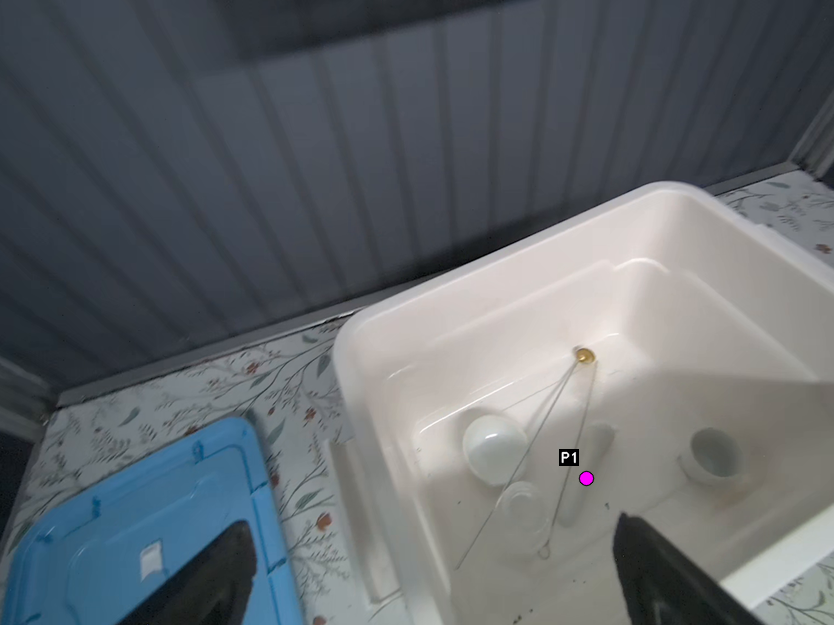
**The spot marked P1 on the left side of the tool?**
no

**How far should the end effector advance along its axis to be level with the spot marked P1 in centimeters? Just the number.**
19.4

